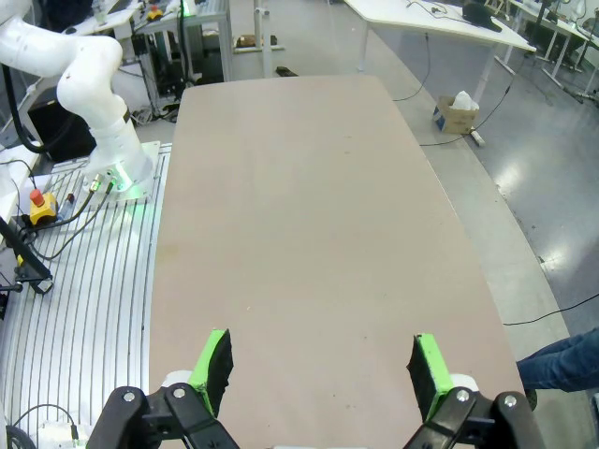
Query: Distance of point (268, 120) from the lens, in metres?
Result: Roughly 0.824 m from the viewpoint.
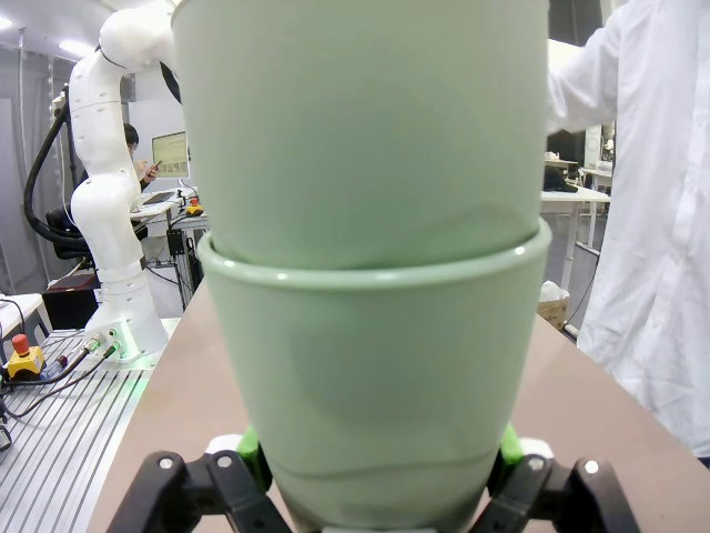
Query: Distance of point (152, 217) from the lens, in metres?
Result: Roughly 2.135 m from the viewpoint.
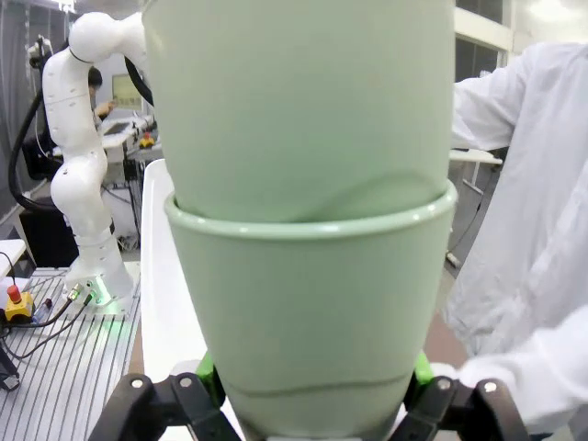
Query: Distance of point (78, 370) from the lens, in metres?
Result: Roughly 0.600 m from the viewpoint.
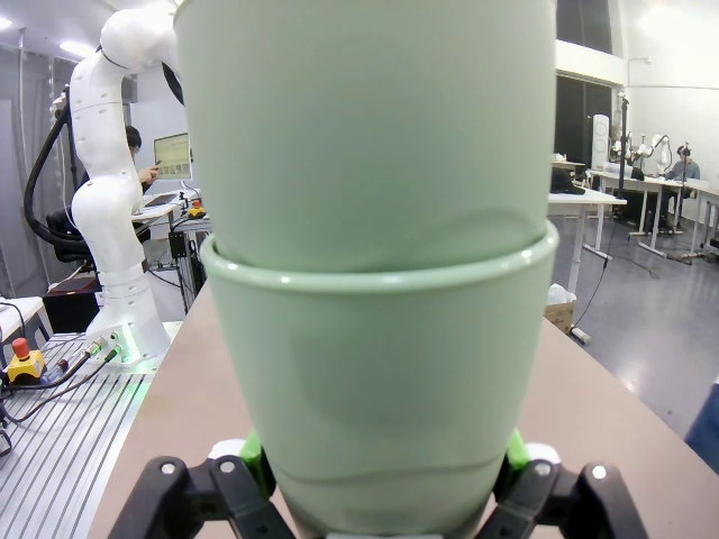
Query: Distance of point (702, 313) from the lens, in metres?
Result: Roughly 2.351 m from the viewpoint.
